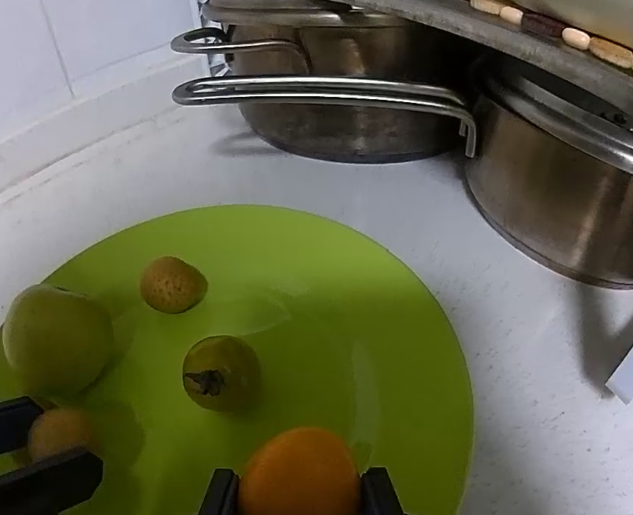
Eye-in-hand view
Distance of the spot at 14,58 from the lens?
29.6 cm.

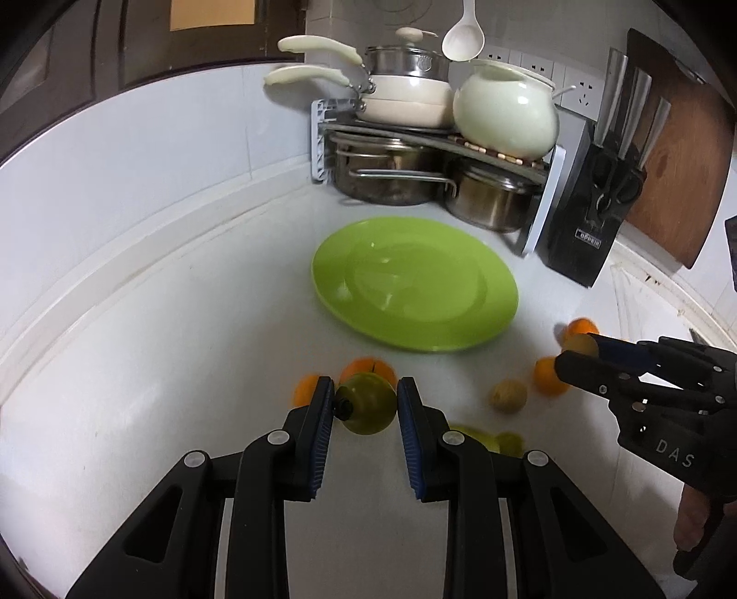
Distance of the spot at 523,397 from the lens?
18.4 cm.

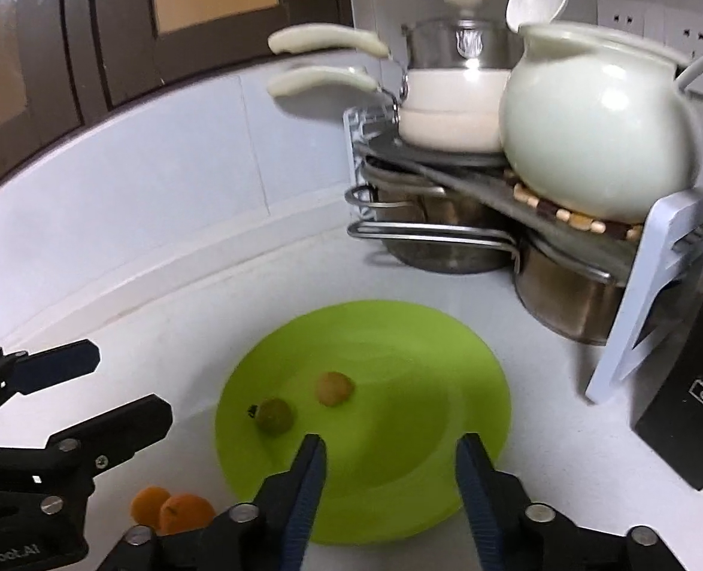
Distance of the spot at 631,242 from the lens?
18.5 cm.

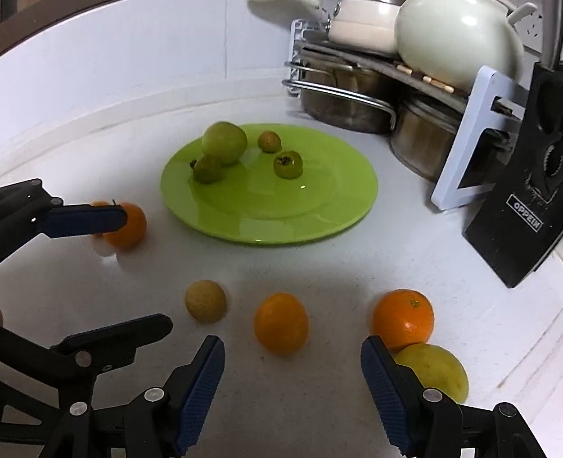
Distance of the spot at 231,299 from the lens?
18.5 cm.

